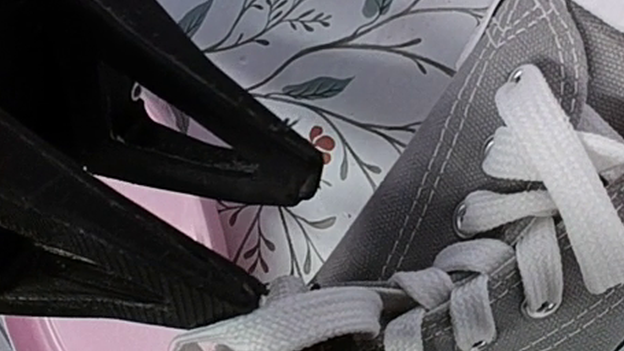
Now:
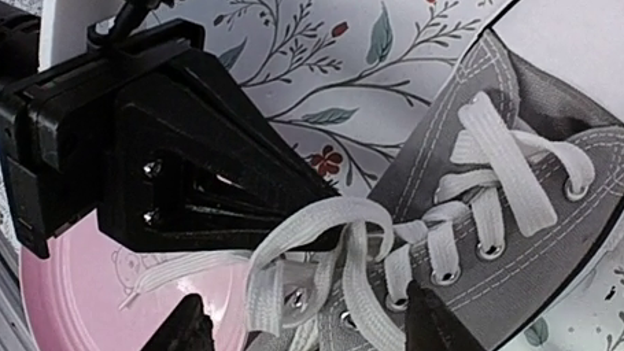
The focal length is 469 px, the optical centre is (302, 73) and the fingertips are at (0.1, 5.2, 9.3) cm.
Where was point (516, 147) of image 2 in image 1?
[586, 160]
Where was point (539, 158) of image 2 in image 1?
[618, 173]
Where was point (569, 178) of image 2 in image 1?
out of view
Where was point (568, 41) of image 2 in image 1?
out of view
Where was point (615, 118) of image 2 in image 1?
out of view
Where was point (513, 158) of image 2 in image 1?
[582, 178]
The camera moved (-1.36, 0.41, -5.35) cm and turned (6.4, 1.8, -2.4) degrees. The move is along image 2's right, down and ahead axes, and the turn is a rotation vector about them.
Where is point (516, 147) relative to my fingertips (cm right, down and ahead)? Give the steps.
Same point in image 1: (586, 160)
Lens distortion: noticeable, but triangulation still works here
With the camera's turn undone = (586, 160) rotated by (-6.4, -1.8, 2.4) degrees = (569, 225)
Disparity in y = 225 - 147 = 78 px
Pixels from centre = 225 - 73 = 152 px
Depth = (focal length · move down - pixels from centre · move ahead) / disparity = (469 · 0.41 - 152 · (-5.35)) / 78 = (192.29 - (-813.2)) / 78 = 1005.49 / 78 = 12.9 cm
Right of the camera ≈ 6.3 cm
Down from the camera ≈ 2.2 cm
From the fingertips = (right, down, depth) - fingertips = (6.3, 2.2, 12.9) - (0.1, 5.2, 9.3) = (6.2, -3.0, 3.6) cm
Would the fingertips close on that exact spot? no
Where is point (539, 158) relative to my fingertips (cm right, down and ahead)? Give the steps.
Same point in image 1: (618, 173)
Lens distortion: noticeable, but triangulation still works here
With the camera's turn undone = (618, 173) rotated by (-6.4, -1.8, 2.4) degrees = (601, 240)
Disparity in y = 240 - 158 = 82 px
Pixels from centre = 240 - 73 = 167 px
Depth = (focal length · move down - pixels from centre · move ahead) / disparity = (469 · 0.41 - 167 · (-5.35)) / 82 = (192.29 - (-893.45)) / 82 = 1085.74 / 82 = 13.2 cm
Right of the camera ≈ 7.4 cm
Down from the camera ≈ 2.6 cm
From the fingertips = (right, down, depth) - fingertips = (7.4, 2.6, 13.2) - (0.1, 5.2, 9.3) = (7.3, -2.6, 3.9) cm
Would the fingertips close on that exact spot? no
